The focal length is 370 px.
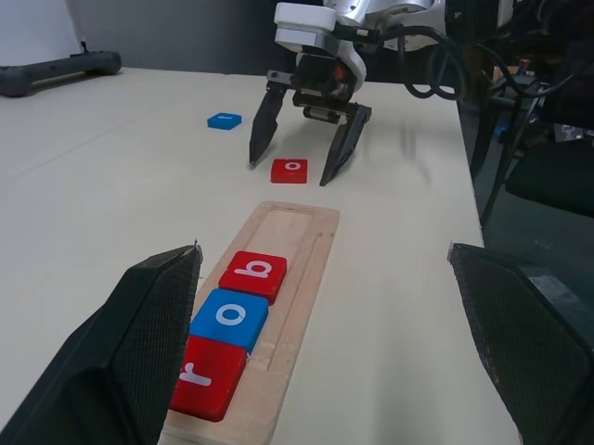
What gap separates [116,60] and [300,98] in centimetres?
60.3

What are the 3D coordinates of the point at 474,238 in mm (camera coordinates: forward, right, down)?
(274, 131, 13)

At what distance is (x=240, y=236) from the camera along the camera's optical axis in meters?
0.271

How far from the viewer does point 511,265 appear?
0.253 ft

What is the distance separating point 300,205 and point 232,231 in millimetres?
63

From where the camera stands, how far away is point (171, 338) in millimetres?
80

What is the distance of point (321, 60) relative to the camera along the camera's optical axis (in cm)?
33.1

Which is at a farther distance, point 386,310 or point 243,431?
point 386,310

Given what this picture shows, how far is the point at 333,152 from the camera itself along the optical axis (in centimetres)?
34.7

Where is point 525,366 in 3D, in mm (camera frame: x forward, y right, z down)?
(71, 44, 28)

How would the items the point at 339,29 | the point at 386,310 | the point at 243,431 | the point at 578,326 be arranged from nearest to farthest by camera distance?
the point at 578,326, the point at 243,431, the point at 386,310, the point at 339,29

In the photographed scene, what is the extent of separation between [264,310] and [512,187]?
95.5 centimetres

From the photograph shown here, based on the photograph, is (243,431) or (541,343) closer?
(541,343)

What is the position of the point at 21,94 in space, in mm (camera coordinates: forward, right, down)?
(628, -478, -218)

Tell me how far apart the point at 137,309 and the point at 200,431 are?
0.347 ft

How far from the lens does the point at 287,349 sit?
184 millimetres

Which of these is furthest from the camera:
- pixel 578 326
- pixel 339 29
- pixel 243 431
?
pixel 339 29

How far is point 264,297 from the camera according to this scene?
20.5 centimetres

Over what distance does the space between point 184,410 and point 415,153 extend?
1.139 ft

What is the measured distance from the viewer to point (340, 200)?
1.055ft

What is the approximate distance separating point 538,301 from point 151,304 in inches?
2.85

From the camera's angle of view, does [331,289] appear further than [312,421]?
Yes

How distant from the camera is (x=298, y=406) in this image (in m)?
0.161
